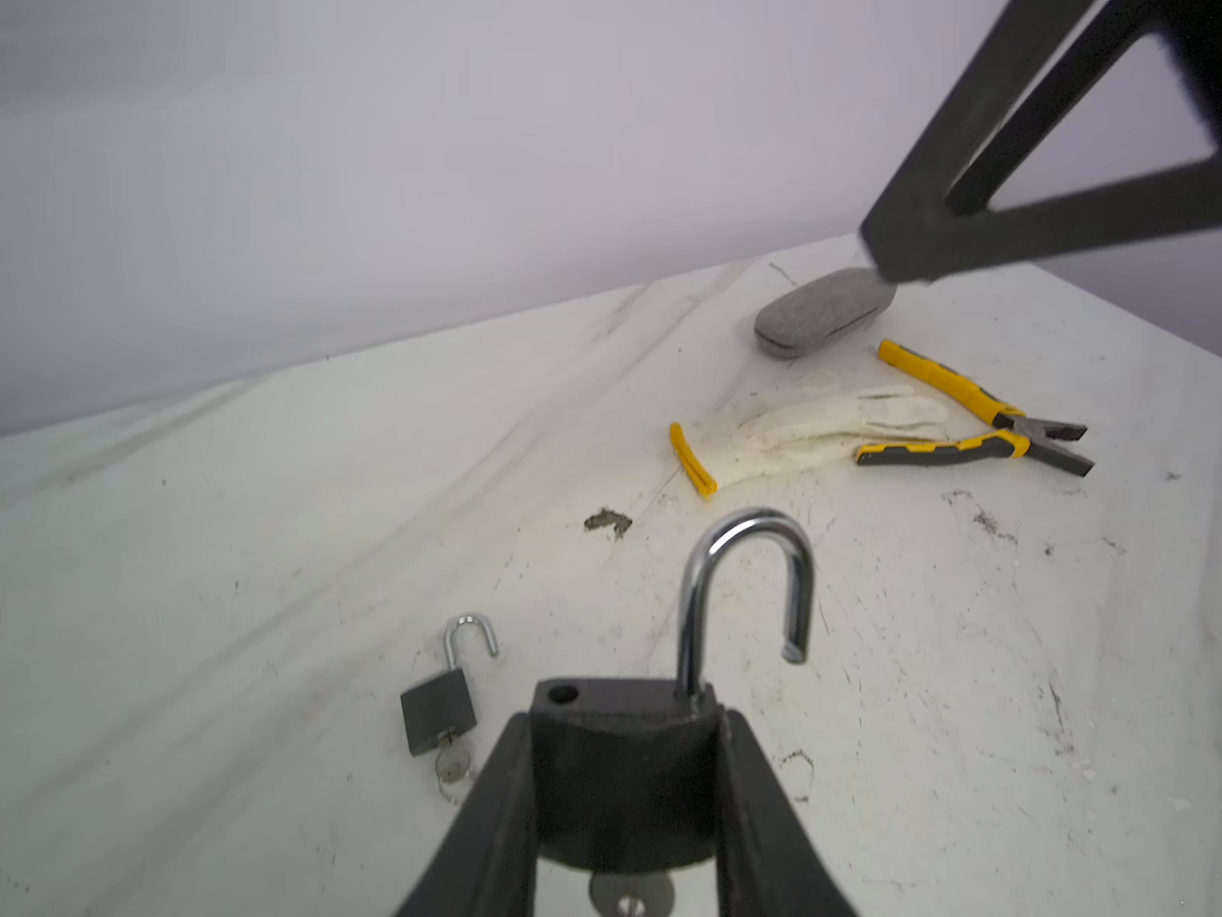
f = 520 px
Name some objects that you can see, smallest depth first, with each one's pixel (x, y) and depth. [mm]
1. yellow pliers: [1015, 434], 378 mm
2. white glove: [815, 424], 383 mm
3. gray case: [803, 320], 452 mm

